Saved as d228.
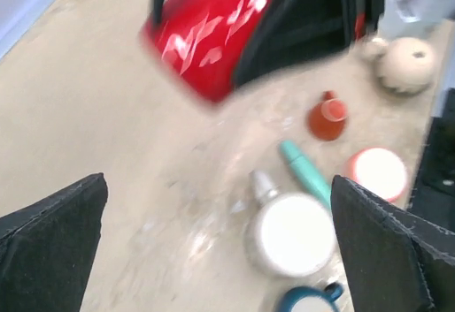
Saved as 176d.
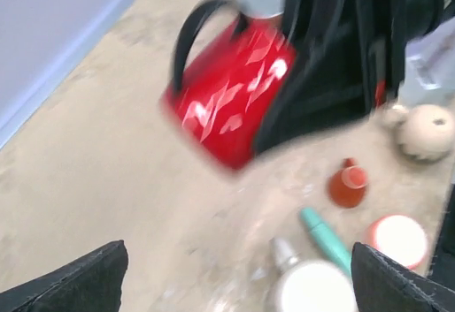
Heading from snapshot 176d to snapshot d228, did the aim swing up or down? Down
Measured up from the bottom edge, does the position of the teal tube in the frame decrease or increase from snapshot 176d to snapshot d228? Increase
